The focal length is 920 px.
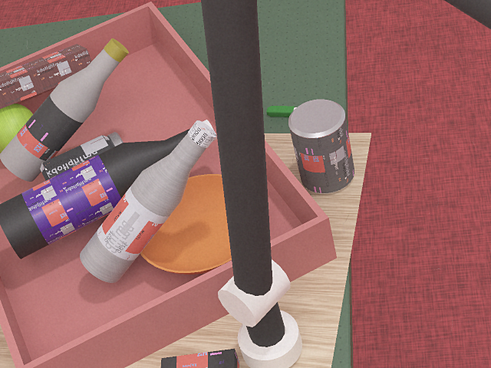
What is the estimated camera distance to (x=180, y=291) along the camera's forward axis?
1.064 meters

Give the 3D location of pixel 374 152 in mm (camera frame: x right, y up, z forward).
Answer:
(329, 81, 2338)

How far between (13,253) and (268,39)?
54.4 centimetres

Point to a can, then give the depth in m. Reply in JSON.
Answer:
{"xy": [321, 146], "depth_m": 1.167}

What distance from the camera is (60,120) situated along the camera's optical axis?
125.9 cm

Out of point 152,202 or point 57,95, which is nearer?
point 152,202

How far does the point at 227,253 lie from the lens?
118.3 cm

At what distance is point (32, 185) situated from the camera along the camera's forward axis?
1363mm

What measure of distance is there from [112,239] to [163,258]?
3.59 inches

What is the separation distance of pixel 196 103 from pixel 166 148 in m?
0.224

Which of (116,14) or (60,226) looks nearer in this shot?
(60,226)

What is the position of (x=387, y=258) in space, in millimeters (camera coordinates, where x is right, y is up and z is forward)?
(323, -170, 2086)

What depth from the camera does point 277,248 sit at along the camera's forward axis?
1091mm

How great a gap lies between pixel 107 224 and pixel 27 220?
0.111 m

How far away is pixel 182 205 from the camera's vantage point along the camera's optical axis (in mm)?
1246

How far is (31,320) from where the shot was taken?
1175 millimetres

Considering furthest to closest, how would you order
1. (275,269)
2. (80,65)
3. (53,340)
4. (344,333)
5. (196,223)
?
(80,65) → (196,223) → (53,340) → (344,333) → (275,269)

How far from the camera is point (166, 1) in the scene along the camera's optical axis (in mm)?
3040
